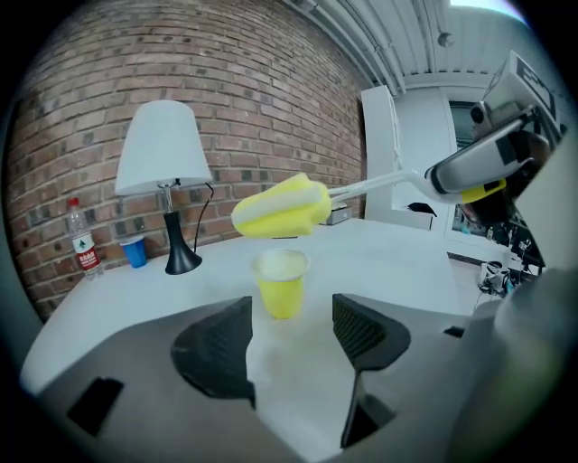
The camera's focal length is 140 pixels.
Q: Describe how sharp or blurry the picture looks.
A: The picture is somewhat soft and smeared, with dark, vignetted corners.
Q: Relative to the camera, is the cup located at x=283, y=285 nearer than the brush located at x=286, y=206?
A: No.
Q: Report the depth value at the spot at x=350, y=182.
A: 1.059 metres.
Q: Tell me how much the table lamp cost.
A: The photo doesn't show a price, so I can't tell what the lamp cost.
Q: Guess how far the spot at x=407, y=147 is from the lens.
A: 1.451 metres.
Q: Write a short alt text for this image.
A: A wide-angle gripper view of a white table with a yellow cup, a yellow and white sponge-like brush held above it, and a lamp by a brick wall.
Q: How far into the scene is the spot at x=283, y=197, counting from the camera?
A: 0.099 metres.
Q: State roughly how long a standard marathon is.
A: A standard marathon is about 42.2 kilometres, or 26.2 miles, long.
